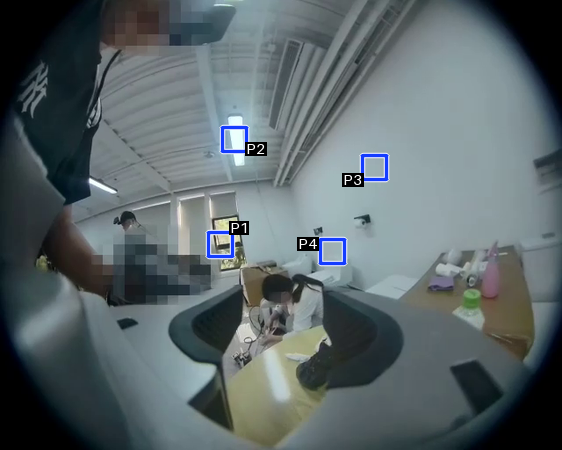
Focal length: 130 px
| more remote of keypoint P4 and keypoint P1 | keypoint P1 |
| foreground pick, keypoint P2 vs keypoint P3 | keypoint P3 |
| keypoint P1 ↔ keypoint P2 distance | 2.27 m |
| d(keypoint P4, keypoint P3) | 1.33 m |
